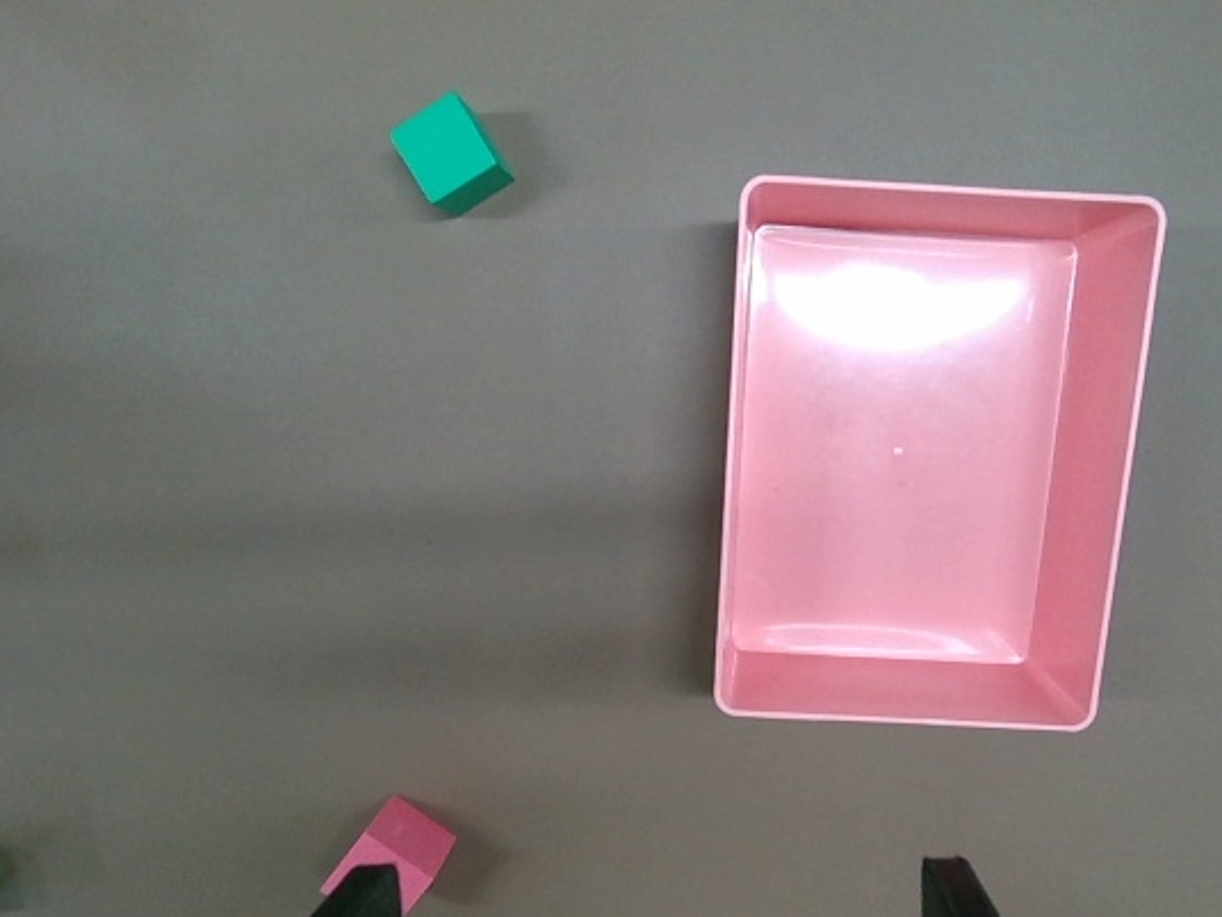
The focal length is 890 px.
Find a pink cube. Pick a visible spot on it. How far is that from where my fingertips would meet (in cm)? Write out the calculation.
Where the fingertips would meet: pixel (663, 872), depth ≈ 16.4 cm
Pink cube: pixel (404, 838), depth ≈ 62.5 cm
Ahead = object depth - fingertip depth = 62.5 - 16.4 = 46.1 cm
Right of the fingertips ≈ -21.5 cm
Down from the fingertips ≈ 14.5 cm
Total distance = sqrt(ahead^2 + right^2 + down^2) = sqrt(46.1^2 + (-21.5)^2 + 14.5^2) = 52.9 cm
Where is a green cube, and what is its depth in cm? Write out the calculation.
Location: (445, 147)
Edge pixels: (416, 178), (484, 135)
Span in pixels = sqrt((484 - 416)^2 + (178 - 135)^2) = 80 px
Real span ≈ 4.9 cm
Distance = focal length * real span / span in pixels = 890 * 4.9 / 80 = 54.5 cm
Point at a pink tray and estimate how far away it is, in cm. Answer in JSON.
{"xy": [940, 343], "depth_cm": 60.4}
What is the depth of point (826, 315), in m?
0.601
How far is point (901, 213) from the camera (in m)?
0.544
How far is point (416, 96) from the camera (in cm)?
57.6
